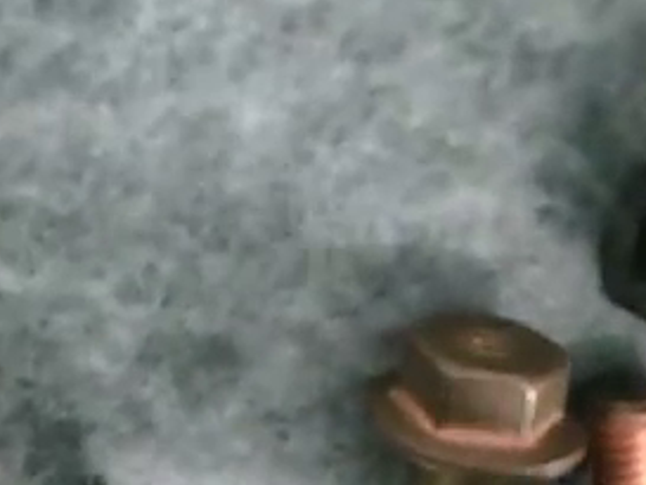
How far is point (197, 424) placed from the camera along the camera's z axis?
0.105 metres

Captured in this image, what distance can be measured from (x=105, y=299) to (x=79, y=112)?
0.058 ft

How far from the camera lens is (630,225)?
0.332 ft

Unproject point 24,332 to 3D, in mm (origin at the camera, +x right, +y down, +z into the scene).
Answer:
(-28, 8, 99)

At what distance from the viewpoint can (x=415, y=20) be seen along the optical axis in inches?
3.79

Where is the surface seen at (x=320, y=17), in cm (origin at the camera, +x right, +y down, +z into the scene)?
(0.0, -1.9, 9.5)

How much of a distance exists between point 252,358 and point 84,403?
0.017 m

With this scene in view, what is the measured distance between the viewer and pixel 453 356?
0.101 metres

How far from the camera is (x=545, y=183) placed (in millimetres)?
102

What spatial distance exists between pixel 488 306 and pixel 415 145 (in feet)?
0.058

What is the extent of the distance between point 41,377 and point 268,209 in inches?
1.08

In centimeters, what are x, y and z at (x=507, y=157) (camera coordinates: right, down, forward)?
(1.6, -0.7, 10.1)

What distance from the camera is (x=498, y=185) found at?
0.334 feet

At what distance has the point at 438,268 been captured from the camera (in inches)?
4.07

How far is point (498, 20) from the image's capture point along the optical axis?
3.82 inches

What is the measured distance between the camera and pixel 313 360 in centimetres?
10.4
